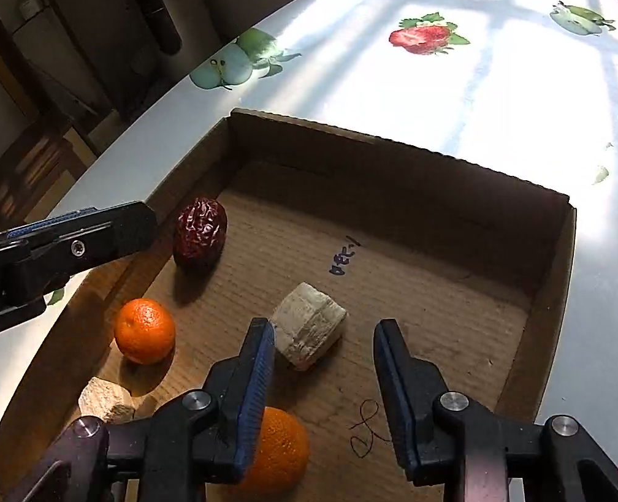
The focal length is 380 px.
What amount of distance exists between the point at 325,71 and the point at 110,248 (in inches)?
9.35

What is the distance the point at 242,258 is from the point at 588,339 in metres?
0.180

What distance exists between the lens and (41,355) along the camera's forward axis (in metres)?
0.160

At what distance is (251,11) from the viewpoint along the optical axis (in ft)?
5.084

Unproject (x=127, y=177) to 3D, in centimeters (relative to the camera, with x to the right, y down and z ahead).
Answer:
(-13.7, -5.4, 25.7)

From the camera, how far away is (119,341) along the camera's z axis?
165mm

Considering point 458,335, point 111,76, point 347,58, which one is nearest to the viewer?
point 458,335

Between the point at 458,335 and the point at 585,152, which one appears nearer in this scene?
the point at 458,335

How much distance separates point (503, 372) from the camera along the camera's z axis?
0.457 feet

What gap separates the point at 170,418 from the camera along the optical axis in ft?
0.235

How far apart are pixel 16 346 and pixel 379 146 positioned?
0.916 ft

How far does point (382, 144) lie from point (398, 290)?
7.0 cm

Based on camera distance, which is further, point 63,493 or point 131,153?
point 131,153

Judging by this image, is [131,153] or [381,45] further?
[381,45]

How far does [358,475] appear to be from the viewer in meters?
0.132

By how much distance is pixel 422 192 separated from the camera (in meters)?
0.181

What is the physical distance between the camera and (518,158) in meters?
0.195

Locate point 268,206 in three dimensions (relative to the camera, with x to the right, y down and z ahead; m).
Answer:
(-0.023, -0.026, 0.217)

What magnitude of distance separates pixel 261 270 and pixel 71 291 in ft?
0.477

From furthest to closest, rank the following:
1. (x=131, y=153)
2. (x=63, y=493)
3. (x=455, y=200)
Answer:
(x=131, y=153) → (x=455, y=200) → (x=63, y=493)

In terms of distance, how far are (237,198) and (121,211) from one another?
107 mm

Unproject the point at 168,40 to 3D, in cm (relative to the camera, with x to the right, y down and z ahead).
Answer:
(-68.9, -100.1, 151.9)

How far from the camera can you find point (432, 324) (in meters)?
0.158
